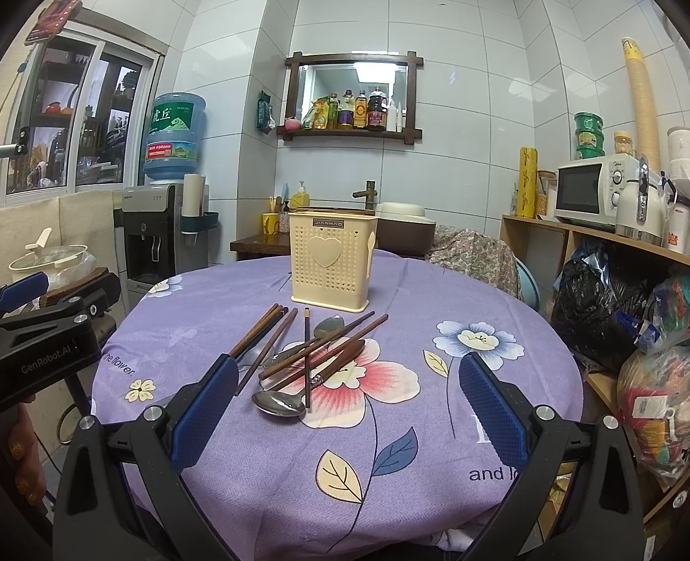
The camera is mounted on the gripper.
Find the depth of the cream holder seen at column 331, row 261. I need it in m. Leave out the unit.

0.441

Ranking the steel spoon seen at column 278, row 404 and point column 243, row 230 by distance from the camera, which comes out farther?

point column 243, row 230

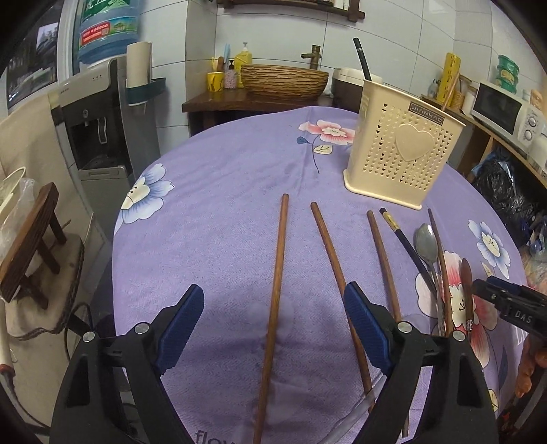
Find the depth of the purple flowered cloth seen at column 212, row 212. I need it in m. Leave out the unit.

0.225

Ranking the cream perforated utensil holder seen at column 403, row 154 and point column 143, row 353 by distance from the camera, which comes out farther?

cream perforated utensil holder seen at column 403, row 154

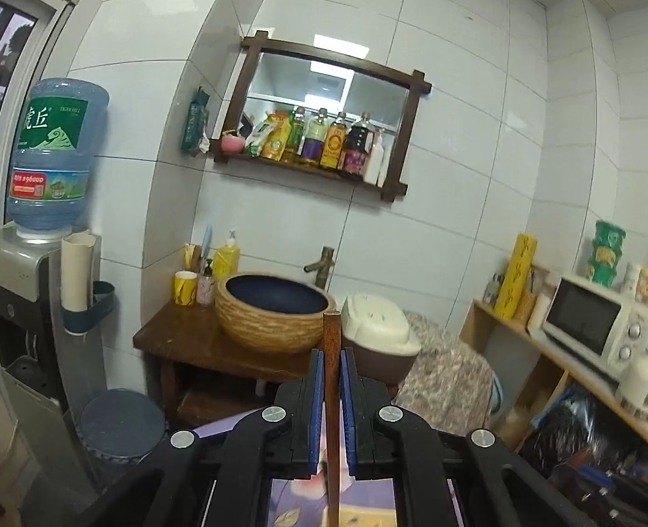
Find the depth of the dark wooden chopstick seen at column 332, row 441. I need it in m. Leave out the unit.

0.108

